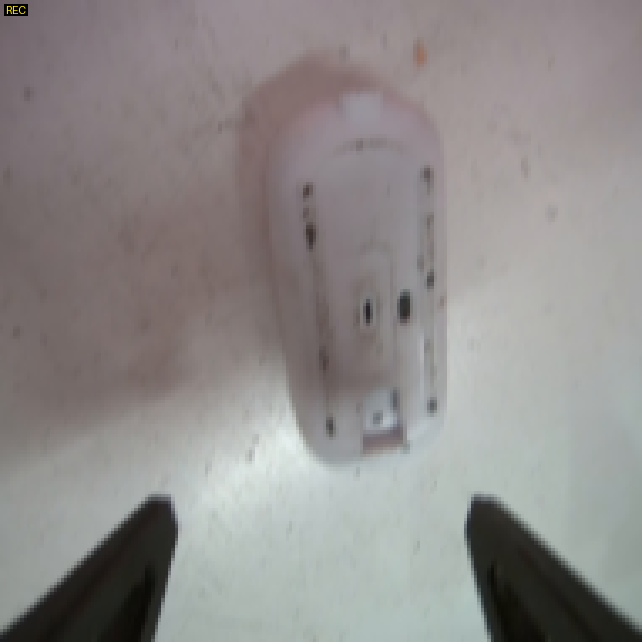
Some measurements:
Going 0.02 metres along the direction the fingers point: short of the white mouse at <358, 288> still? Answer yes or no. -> yes
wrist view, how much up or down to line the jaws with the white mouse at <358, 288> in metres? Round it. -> To line the gripper up with the white mouse at <358, 288> in its own frame, it must move 0.05 metres up.
